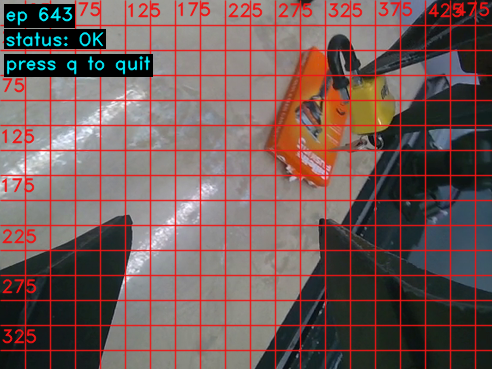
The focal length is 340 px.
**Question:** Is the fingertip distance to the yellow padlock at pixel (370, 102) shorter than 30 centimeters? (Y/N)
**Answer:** Y

